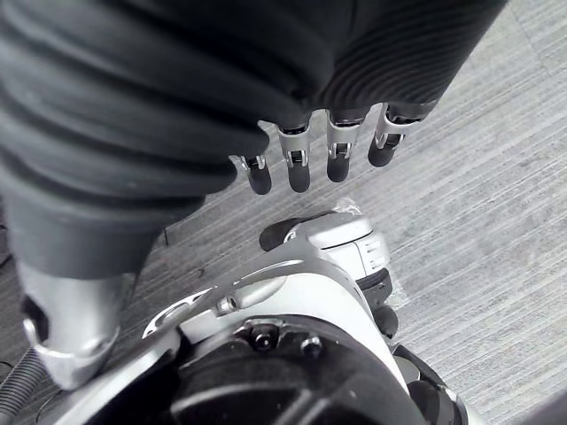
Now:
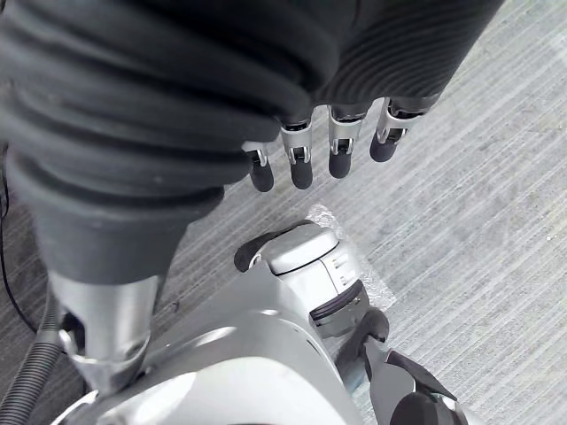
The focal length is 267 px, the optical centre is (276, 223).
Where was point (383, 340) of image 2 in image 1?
[390, 336]
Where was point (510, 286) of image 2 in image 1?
[527, 307]
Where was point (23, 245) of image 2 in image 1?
hidden
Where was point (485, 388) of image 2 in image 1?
[484, 401]
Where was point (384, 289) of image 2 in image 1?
[399, 290]
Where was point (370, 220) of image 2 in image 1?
[396, 221]
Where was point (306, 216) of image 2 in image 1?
[334, 207]
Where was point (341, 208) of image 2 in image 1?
[369, 204]
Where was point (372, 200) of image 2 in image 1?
[401, 201]
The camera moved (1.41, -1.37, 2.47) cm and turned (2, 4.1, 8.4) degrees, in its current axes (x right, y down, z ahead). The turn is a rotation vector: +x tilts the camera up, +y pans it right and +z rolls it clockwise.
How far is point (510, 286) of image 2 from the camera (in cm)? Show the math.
Match in image 1: (527, 307)
Lens distortion: small
Corrected for the turn = (527, 307) rotated by (-2, -4.1, -8.4) degrees = (505, 277)
Shift in y = 277 − 286 = -9 px, too small to triangulate
Estimated depth ≈ 56.6 cm
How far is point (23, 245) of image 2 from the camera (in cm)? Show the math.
Match in image 1: hidden, so can't triangulate
Estimated depth ≈ 56.5 cm
